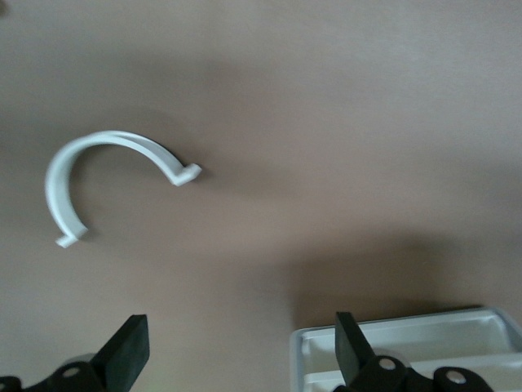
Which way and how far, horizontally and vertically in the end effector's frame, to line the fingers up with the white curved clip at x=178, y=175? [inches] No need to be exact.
Move the gripper 3 in to the left and 3 in up.
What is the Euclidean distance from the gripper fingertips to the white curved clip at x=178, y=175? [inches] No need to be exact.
That's about 8 in.
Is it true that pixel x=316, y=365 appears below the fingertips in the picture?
Yes.
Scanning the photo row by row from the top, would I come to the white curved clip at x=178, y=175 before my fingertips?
Yes.
